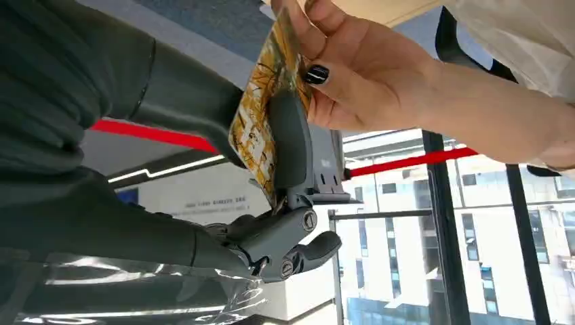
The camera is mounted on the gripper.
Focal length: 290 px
Operator: Estimate the real-world distance between pixel (193, 193) and pixel (217, 34). [meters] No need to be exact.
Robot: 2.4 m.
Operator: How far is pixel (332, 195) from me, looking through this camera? [meters] No need to be exact.
Robot: 1.2 m.
Operator: Between pixel (181, 199) and pixel (158, 29), which is further from where the shot was taken?
Robot: Pixel (181, 199).
Operator: Pixel (221, 15) or pixel (212, 51): which one is nearer the camera?
Robot: Pixel (221, 15).
Operator: Tell me the distance from the viewpoint to pixel (217, 34). [meters] No need to be exact.
Robot: 1.8 m.
